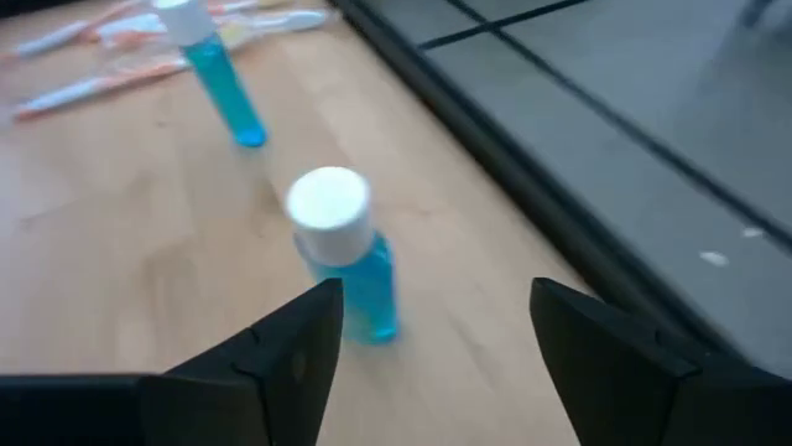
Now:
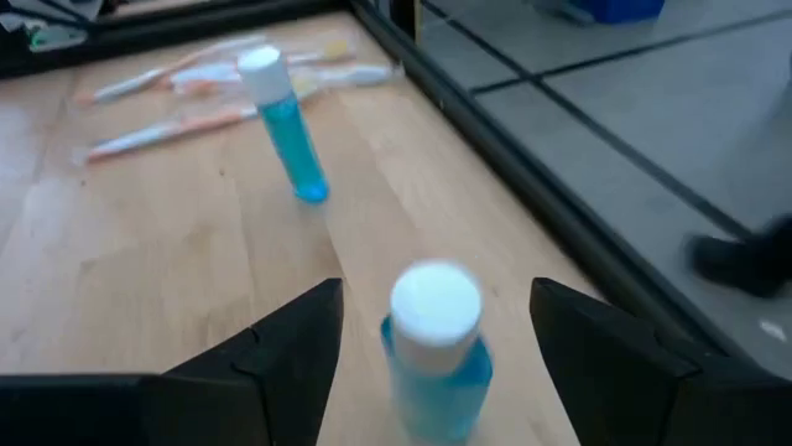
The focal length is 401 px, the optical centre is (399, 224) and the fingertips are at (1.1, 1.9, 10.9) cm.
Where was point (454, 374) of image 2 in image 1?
[357, 262]
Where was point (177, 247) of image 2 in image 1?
[119, 198]
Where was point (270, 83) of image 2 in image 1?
[190, 22]
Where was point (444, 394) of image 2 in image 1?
[354, 285]
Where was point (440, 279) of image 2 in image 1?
[332, 179]
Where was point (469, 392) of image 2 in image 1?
[377, 281]
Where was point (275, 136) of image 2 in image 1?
[208, 84]
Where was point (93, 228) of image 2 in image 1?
[30, 186]
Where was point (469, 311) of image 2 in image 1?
[355, 201]
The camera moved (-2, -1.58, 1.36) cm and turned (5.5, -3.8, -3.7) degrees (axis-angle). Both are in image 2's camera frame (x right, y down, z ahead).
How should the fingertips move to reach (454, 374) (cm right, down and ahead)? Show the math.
In image 1: (357, 262)
Lens distortion: small
Corrected for the turn = (357, 262) rotated by (-5.5, 3.8, 3.7) degrees = (380, 299)
Shift in y = 299 - 374 = -75 px
Pixels from centre = 299 - 224 = 75 px
Depth = (focal length · move down - pixels from centre · move ahead) / shift = (401 · (-1.58) - 75 · 1.36) / (-75) = (-633.58 - 102) / (-75) = -735.58 / (-75) = 9.8 cm
Right of the camera = (x - centre x) · depth / focal length = (454 - 399) · 9.8 / 401 = 1.3 cm
Down from the camera = (y - centre y) · depth / focal length = (374 - 224) · 9.8 / 401 = 3.7 cm
Offset = (right, down, depth) - fingertips = (1.3, 3.7, 9.8) - (1.1, 1.9, 10.9) = (0.2, 1.8, -1.1) cm
Between the fingers? maybe
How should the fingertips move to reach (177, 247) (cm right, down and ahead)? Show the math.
In image 1: (119, 198)
Lens distortion: small
Corrected for the turn = (119, 198) rotated by (-5.5, 3.8, 3.7) degrees = (159, 220)
Shift in y = 220 - 247 = -27 px
Pixels from centre = 220 - 224 = -4 px
Depth = (focal length · move down - pixels from centre · move ahead) / shift = (401 · (-1.58) - (-4) · 1.36) / (-27) = (-633.58 - (-5.44)) / (-27) = -628.14 / (-27) = 23.3 cm
Right of the camera = (x - centre x) · depth / focal length = (177 - 399) · 23.3 / 401 = -12.9 cm
Down from the camera = (y - centre y) · depth / focal length = (247 - 224) · 23.3 / 401 = 1.3 cm
Offset = (right, down, depth) - fingertips = (-12.9, 1.3, 23.3) - (1.1, 1.9, 10.9) = (-14.0, -0.6, 12.4) cm
Between the fingers? no
